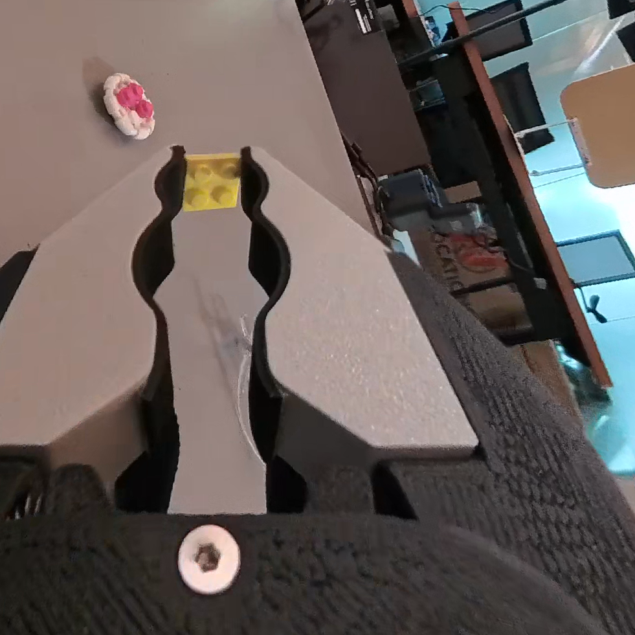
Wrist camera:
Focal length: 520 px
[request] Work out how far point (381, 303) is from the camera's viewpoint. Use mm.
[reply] 90 mm.
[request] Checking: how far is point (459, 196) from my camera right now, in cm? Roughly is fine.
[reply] 327 cm.
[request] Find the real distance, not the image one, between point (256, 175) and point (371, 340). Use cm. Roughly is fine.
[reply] 5 cm.
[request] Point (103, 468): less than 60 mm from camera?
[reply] Nope.
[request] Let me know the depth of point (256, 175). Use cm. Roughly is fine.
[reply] 11 cm.
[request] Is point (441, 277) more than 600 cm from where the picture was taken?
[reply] Nope.
